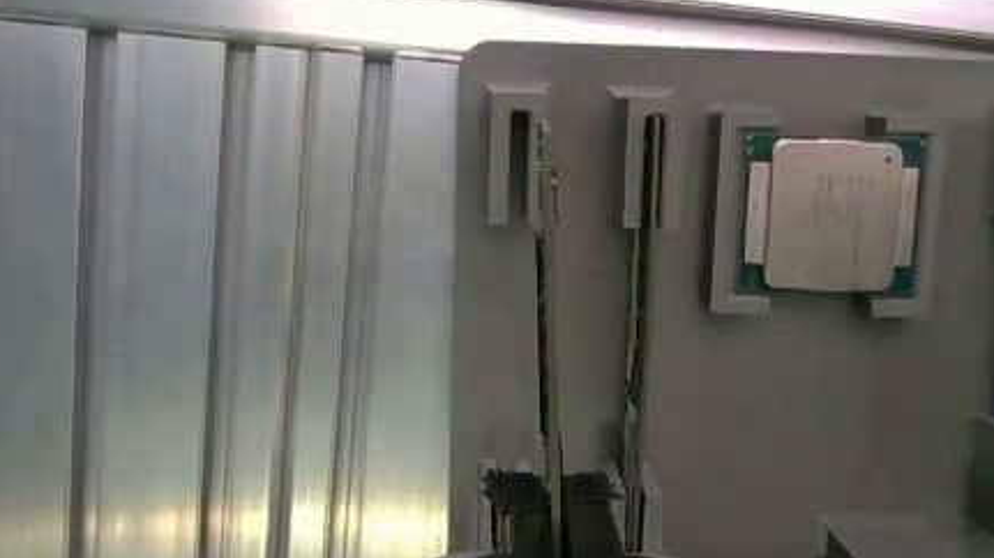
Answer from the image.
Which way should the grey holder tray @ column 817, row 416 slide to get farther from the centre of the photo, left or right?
Right.
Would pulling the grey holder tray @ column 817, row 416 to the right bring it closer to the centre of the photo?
No.
